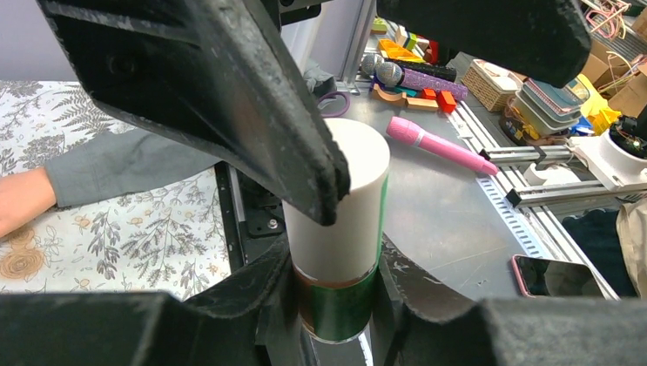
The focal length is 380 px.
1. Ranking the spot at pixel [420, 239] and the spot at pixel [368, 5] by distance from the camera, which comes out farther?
The spot at pixel [368, 5]
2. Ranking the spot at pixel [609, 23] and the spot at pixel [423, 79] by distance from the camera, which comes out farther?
The spot at pixel [609, 23]
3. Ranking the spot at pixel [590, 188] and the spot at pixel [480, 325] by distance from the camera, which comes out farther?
The spot at pixel [590, 188]
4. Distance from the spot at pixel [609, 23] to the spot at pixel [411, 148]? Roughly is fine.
3572 mm
